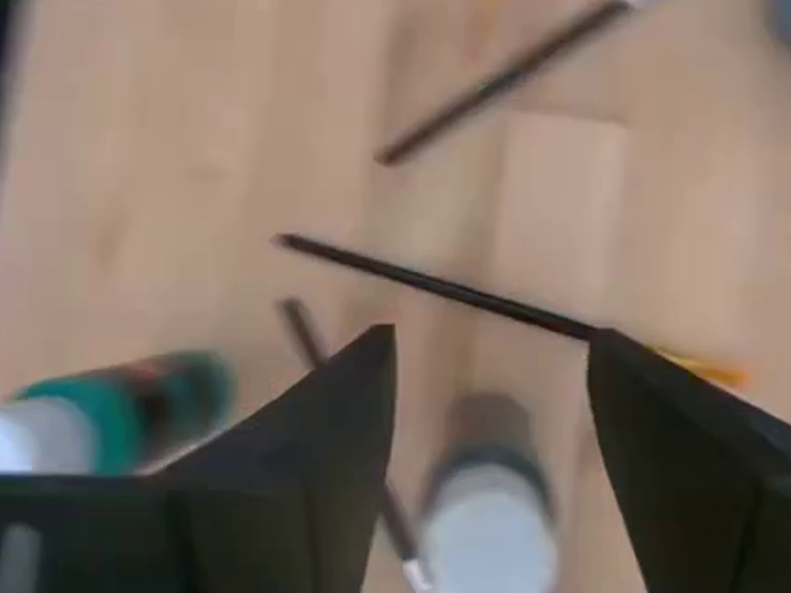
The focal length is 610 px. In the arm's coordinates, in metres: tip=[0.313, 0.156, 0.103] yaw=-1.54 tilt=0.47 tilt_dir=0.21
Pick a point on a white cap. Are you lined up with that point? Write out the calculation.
White cap: at (32, 436)
Spot straight below the gripper: (500, 342)
Gap right in the picture ~ -0.107 m
Gap up in the picture ~ -0.019 m
Picture right, in the arm's axes = (cos(yaw), sin(yaw)) = (cos(-1.54), sin(-1.54)) = (0.031, -1.000)
Picture up, in the arm's axes = (-sin(yaw), cos(yaw)) = (1.000, 0.031)
Move = gap right * picture right + gap up * picture up = -0.107 * (0.031, -1.000) + (-0.019) * (1.000, 0.031) = (-0.022, 0.106) m
Goal = tip + move = (0.313, 0.156) + (-0.022, 0.106) = (0.291, 0.262) m
Distance to move = sqrt((-0.022)**2 + 0.106**2) = 0.108 m
Lined up (within 0.02 m)? 0.108 >= 0.02, so no
